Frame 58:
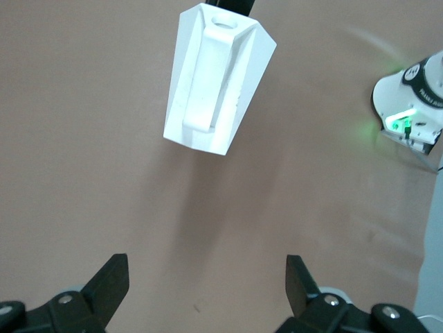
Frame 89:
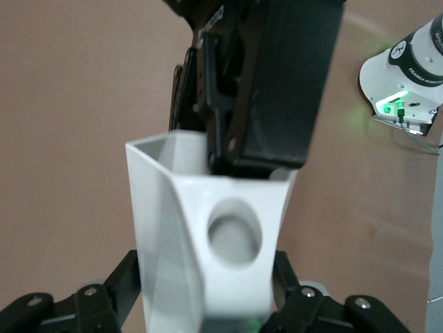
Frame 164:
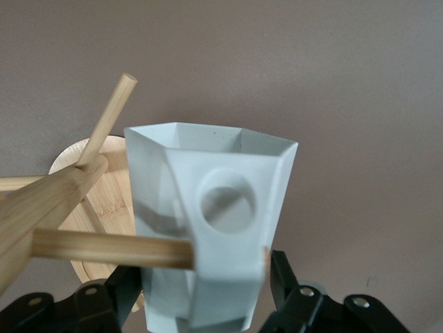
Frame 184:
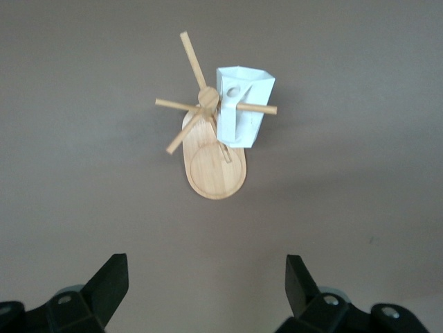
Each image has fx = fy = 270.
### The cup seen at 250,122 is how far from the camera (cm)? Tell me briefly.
39.1cm.

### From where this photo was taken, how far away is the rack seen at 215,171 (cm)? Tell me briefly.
Somewhere near 61.6cm.

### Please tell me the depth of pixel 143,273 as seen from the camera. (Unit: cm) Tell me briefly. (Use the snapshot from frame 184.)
About 64.8cm from the camera.

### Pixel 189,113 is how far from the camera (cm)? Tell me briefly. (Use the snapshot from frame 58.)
About 24.9cm from the camera.

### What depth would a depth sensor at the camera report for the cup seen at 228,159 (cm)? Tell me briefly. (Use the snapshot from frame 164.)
That's 12.0cm.

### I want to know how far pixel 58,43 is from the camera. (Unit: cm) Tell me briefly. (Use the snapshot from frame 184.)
It's 57.8cm away.

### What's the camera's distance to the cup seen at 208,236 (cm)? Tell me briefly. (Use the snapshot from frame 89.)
Around 12.6cm.

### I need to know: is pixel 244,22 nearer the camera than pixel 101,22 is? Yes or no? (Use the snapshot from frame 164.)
no

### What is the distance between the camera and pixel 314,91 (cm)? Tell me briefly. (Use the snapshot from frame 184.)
About 61.5cm.

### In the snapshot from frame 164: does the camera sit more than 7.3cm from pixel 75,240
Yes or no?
yes

